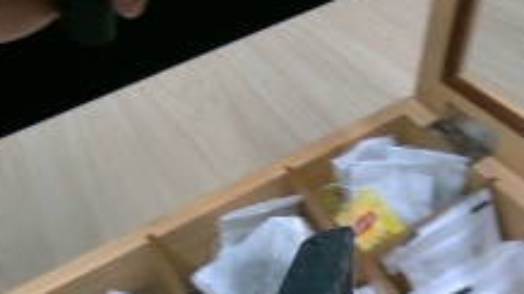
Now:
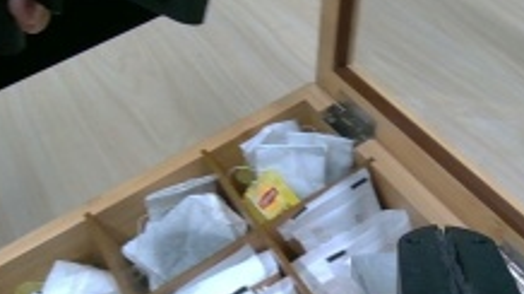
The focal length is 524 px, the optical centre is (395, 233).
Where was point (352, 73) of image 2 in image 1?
[464, 82]
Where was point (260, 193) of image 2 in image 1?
[354, 219]
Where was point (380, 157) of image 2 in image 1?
[504, 177]
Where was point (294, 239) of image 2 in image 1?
[400, 273]
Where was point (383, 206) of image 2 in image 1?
[504, 236]
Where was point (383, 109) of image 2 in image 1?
[506, 120]
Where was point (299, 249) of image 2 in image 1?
[405, 285]
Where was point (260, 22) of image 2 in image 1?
[330, 52]
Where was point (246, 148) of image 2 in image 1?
[339, 164]
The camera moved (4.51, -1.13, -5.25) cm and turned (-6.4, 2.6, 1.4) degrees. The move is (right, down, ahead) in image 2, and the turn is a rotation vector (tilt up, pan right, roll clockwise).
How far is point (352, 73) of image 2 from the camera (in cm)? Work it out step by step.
Same point in image 1: (464, 82)
Lens distortion: small
Corrected for the turn = (464, 82) rotated by (6.4, -2.6, -1.4) degrees = (438, 16)
Parallax in x = 438 - 352 = 86 px
Pixels from centre = 438 - 395 = 43 px
Depth = (focal length * move right - pixels from centre * move ahead) / parallax = (524 * 4.51 - 43 * (-5.25)) / 86 = (2363.24 - (-225.75)) / 86 = 2588.99 / 86 = 30.1 cm
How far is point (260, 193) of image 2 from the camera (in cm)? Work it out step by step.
Same point in image 1: (354, 219)
Lens distortion: small
Corrected for the turn = (354, 219) rotated by (6.4, -2.6, -1.4) degrees = (328, 161)
Parallax in x = 328 - 260 = 68 px
Pixels from centre = 328 - 395 = -67 px
Depth = (focal length * move right - pixels from centre * move ahead) / parallax = (524 * 4.51 - (-67) * (-5.25)) / 68 = (2363.24 - 351.75) / 68 = 2011.49 / 68 = 29.6 cm
